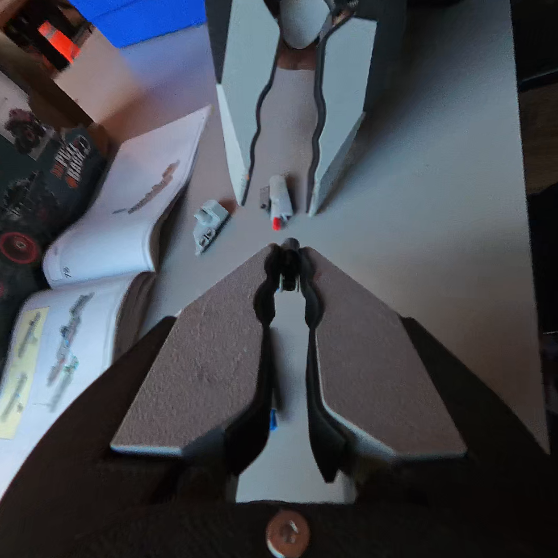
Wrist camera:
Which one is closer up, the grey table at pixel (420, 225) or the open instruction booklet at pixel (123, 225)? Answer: the grey table
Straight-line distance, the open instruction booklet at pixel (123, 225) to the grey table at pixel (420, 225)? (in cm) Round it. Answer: approximately 23 centimetres
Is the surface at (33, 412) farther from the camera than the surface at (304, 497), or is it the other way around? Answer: the surface at (33, 412)
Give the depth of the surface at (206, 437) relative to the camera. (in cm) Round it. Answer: approximately 7 centimetres
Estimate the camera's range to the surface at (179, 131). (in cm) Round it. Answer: approximately 37 centimetres
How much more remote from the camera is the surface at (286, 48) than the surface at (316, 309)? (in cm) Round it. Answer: approximately 11 centimetres
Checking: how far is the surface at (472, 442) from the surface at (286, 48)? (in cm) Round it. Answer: approximately 22 centimetres
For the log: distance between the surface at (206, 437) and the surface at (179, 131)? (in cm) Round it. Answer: approximately 36 centimetres
